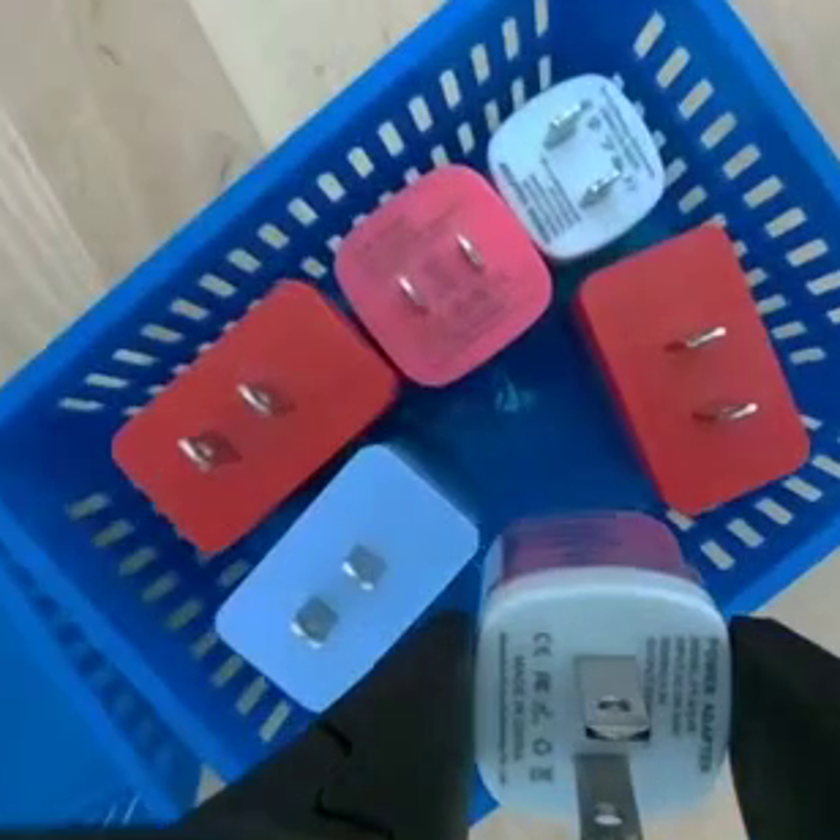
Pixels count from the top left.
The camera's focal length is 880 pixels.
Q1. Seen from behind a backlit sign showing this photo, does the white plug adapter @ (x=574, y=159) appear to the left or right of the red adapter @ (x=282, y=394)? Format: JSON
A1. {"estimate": "left"}

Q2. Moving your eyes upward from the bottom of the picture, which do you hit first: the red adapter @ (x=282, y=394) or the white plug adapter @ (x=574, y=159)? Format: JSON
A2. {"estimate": "the red adapter"}

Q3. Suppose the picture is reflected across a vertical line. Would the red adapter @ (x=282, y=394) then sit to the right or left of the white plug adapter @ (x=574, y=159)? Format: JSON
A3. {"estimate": "right"}

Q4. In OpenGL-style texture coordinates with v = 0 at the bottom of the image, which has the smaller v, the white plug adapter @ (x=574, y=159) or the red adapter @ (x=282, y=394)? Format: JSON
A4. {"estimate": "the red adapter"}

